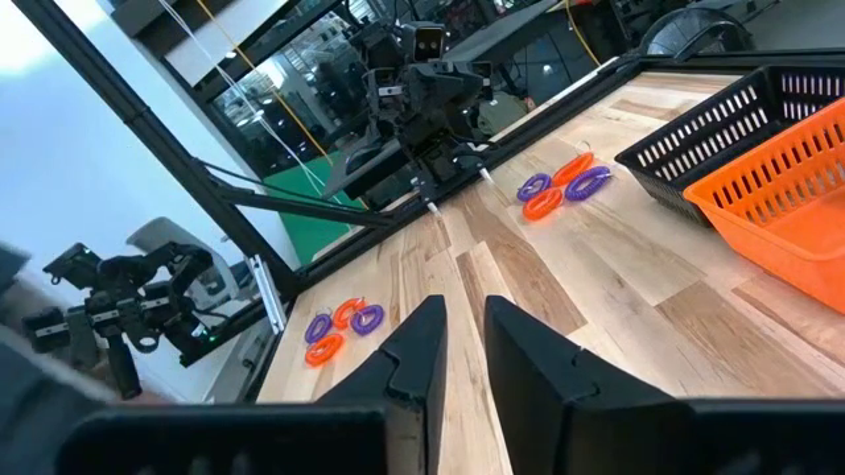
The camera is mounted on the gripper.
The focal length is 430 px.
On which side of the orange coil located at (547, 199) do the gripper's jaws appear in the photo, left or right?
left
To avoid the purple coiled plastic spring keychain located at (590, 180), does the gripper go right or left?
left
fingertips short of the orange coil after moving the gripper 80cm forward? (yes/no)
no
